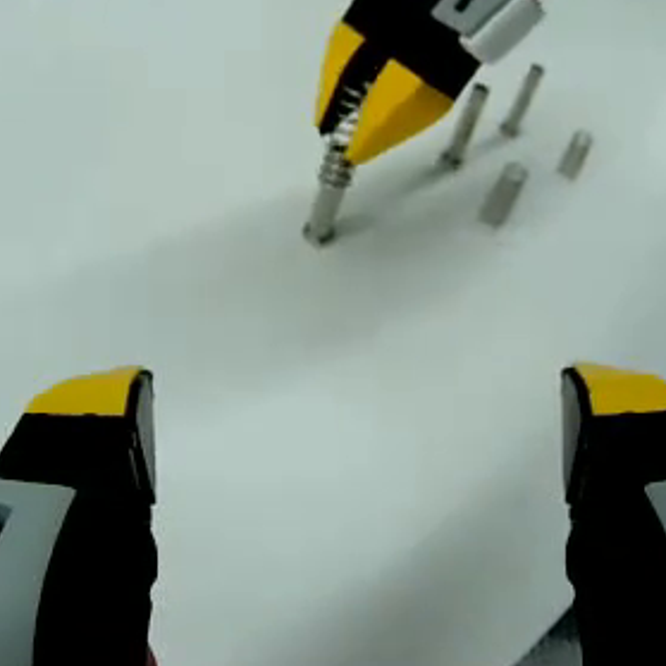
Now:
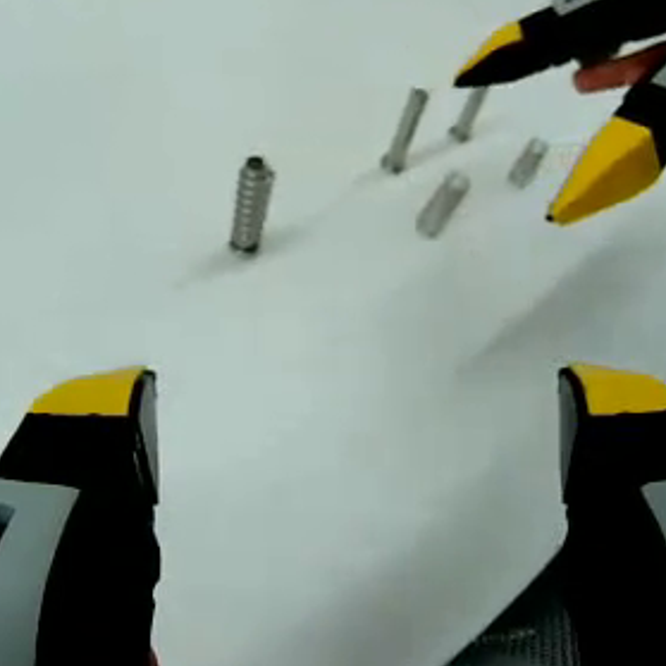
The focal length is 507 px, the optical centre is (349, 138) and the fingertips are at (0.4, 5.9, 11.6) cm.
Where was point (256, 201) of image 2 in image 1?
[335, 192]
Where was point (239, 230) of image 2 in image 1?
[319, 217]
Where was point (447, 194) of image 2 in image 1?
[507, 186]
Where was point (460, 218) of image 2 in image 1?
[520, 209]
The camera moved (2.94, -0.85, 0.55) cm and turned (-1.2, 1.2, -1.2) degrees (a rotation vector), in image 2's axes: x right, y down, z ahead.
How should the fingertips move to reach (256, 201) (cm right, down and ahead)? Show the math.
Match in image 1: (335, 192)
Lens distortion: small
Corrected for the turn = (335, 192) rotated by (1.2, -1.2, 1.2) degrees = (323, 181)
Disparity in x = 323 - 256 = 67 px
Pixels from centre = 323 - 349 = -26 px
Depth = (focal length × move right - pixels from centre × move ahead) / disparity = (507 × 2.94 - (-26) × 0.55) / 67 = (1490.58 - (-14.3)) / 67 = 1504.88 / 67 = 22.5 cm
Right of the camera = (x - centre x) × depth / focal length = (256 - 349) × 22.5 / 507 = -4.1 cm
Down from the camera = (y - centre y) × depth / focal length = (201 - 138) × 22.5 / 507 = 2.8 cm
Offset = (right, down, depth) - fingertips = (-4.1, 2.8, 22.5) - (0.4, 5.9, 11.6) = (-4.5, -3.1, 10.9) cm
Would the fingertips close on that exact spot? no
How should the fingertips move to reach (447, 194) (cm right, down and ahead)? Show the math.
Match in image 1: (507, 186)
Lens distortion: too large to triangulate
Estimated depth ≈ 29.4 cm
Right of the camera = (x - centre x) × depth / focal length = (447 - 349) × 29.4 / 507 = 5.7 cm
Down from the camera = (y - centre y) × depth / focal length = (194 - 138) × 29.4 / 507 = 3.2 cm
Offset = (right, down, depth) - fingertips = (5.7, 3.2, 29.4) - (0.4, 5.9, 11.6) = (5.3, -2.7, 17.8) cm
Would the fingertips close on that exact spot? no
